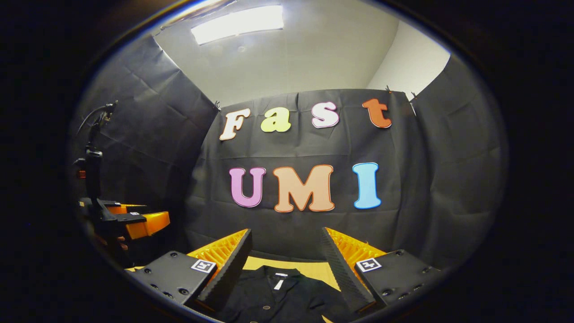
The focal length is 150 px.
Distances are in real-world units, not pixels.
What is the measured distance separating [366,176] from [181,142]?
1261mm

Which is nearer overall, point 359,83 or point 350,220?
point 350,220

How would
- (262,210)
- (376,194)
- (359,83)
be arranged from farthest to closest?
(359,83) → (262,210) → (376,194)

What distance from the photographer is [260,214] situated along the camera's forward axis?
2.865ft

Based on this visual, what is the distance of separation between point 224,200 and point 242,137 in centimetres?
54.5

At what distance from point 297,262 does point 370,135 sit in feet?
3.270

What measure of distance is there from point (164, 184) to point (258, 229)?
0.730 metres

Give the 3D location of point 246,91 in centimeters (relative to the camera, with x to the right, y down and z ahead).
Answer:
(-63.4, -161.9, 206.5)

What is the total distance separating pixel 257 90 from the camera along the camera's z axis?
81.91 inches

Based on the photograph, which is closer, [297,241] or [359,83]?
[297,241]

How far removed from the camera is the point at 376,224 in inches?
26.19

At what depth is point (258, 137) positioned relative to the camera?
3.356 feet

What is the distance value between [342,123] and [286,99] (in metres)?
0.520

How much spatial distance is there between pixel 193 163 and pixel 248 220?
2.281 feet

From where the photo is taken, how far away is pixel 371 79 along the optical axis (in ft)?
5.134

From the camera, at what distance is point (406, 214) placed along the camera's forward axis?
0.619 meters

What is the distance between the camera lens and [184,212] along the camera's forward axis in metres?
1.022

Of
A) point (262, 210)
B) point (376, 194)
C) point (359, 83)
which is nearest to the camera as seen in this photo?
point (376, 194)

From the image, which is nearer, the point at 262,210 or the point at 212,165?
the point at 262,210

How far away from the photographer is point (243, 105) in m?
1.200

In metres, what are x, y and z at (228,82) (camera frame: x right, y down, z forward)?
(-0.886, -1.706, 1.808)

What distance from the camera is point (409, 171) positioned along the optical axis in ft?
2.202

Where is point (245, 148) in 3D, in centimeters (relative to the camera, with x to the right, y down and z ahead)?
(-27.3, -22.1, 102.4)
